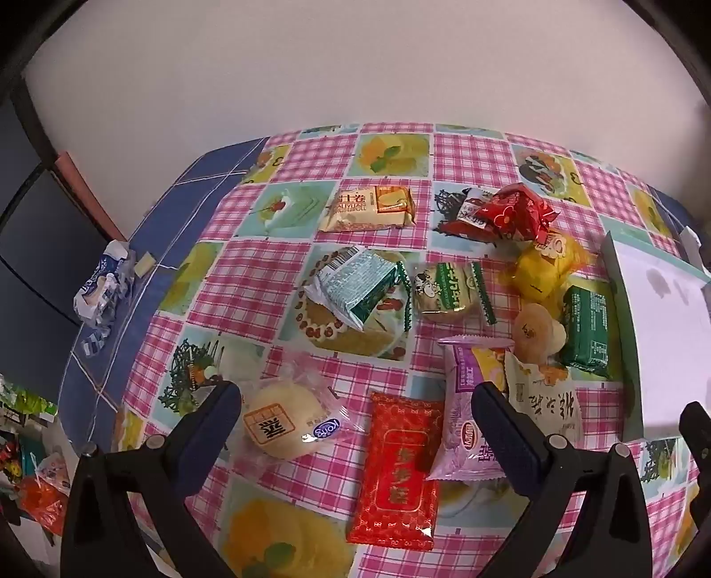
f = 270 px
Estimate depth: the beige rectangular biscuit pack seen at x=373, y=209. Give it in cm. 25.7
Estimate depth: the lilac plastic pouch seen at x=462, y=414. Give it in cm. 15.1
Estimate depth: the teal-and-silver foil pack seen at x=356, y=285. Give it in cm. 22.4
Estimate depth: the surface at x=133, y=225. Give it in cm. 92.5
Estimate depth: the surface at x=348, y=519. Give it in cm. 15.3
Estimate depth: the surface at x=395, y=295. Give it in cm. 24.5
